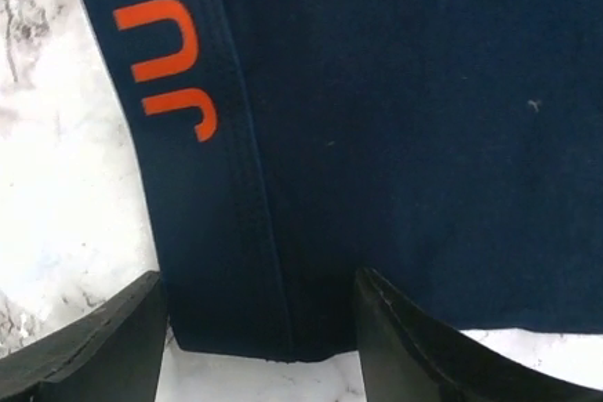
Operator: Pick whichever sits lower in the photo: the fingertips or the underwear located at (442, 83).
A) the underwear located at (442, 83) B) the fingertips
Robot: B) the fingertips
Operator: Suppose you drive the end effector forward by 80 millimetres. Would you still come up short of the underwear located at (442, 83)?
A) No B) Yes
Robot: A) No
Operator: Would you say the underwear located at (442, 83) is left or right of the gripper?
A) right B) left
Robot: A) right
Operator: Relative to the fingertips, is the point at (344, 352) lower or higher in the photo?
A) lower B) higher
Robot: A) lower
